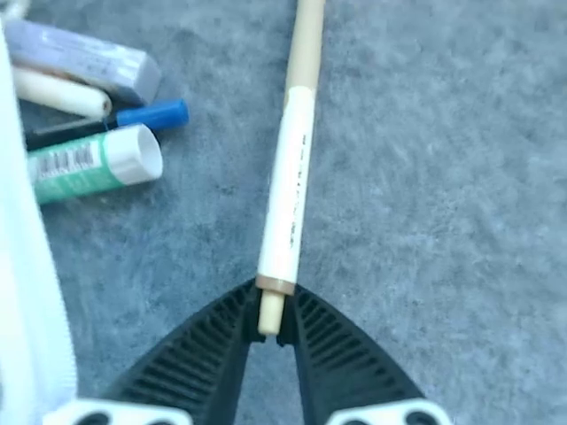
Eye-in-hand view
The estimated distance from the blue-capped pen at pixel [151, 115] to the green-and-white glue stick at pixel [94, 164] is 28 mm.
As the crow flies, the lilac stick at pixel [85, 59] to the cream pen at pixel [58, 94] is 17 mm.
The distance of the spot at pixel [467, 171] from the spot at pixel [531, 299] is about 49 mm.
